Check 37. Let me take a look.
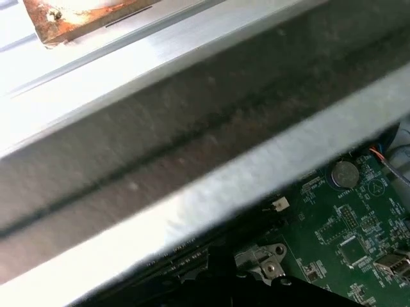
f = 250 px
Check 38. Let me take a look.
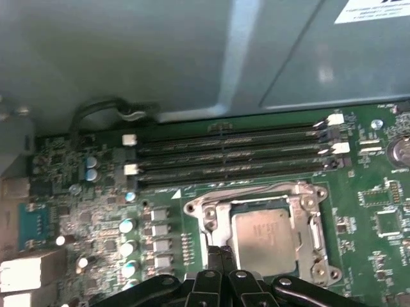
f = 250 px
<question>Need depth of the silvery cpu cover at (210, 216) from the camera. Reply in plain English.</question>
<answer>Somewhere near 6.8 in.</answer>
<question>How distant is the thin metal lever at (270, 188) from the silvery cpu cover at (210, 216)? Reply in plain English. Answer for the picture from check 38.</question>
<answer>About 1.8 in, straight-line.</answer>
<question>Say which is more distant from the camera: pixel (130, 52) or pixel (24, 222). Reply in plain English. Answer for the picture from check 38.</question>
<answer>My answer is pixel (24, 222).</answer>
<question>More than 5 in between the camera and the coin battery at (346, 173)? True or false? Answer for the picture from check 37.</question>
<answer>True</answer>
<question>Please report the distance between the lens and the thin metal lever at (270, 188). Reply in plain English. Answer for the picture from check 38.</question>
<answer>It's roughly 7.0 in from the lens.</answer>
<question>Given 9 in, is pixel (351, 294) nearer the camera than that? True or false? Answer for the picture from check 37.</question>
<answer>True</answer>
